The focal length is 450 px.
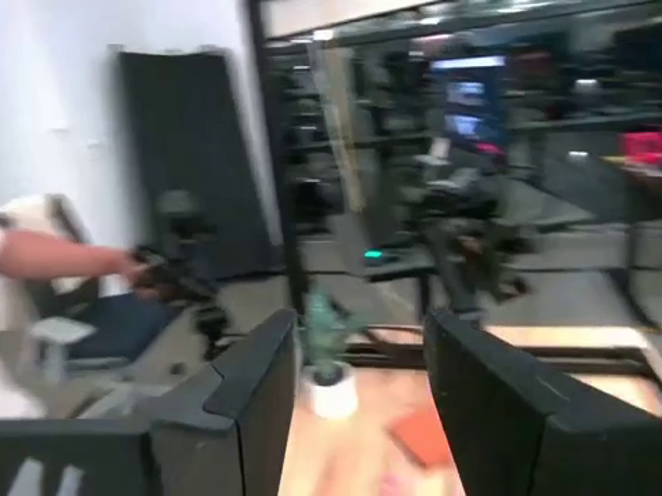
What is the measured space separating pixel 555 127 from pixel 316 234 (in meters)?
2.192

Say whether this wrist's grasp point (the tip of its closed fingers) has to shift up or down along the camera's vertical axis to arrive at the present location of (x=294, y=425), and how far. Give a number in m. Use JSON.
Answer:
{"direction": "down", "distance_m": 0.339}

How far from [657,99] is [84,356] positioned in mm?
3957

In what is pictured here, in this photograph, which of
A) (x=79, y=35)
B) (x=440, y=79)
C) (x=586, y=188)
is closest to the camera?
(x=440, y=79)

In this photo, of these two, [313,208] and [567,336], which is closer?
[567,336]

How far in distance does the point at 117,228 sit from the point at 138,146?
0.649 metres

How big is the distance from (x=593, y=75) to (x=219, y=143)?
2850 millimetres

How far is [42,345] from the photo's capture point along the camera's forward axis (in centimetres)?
171.6

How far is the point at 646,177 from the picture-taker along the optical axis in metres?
2.323

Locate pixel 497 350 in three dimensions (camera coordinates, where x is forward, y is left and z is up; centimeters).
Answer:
(8.0, -3.0, -1.8)

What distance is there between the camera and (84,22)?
301.9 cm

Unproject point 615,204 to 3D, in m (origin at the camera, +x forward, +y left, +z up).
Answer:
(3.611, -2.292, 0.349)

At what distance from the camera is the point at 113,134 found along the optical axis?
3.266 metres

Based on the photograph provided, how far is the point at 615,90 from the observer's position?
330.6 centimetres

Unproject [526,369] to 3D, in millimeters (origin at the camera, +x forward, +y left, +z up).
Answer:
(72, -31, -20)

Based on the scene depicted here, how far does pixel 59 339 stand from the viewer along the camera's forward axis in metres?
1.647

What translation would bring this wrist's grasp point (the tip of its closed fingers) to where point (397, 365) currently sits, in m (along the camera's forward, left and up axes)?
(0.922, -0.145, -0.253)

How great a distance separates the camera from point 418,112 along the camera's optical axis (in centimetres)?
380.6

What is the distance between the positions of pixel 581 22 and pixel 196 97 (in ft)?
9.439

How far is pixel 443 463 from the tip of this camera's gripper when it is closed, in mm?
773

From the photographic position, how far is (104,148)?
321.4 cm

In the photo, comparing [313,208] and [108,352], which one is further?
[313,208]

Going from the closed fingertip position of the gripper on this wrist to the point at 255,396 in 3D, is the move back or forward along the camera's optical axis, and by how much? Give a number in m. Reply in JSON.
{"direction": "back", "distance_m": 0.044}

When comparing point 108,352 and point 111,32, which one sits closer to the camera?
point 108,352

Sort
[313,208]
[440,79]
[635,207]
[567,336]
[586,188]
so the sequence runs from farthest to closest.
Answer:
[313,208], [586,188], [635,207], [440,79], [567,336]

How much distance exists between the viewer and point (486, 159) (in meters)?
1.469

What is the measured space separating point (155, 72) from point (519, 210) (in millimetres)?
3205
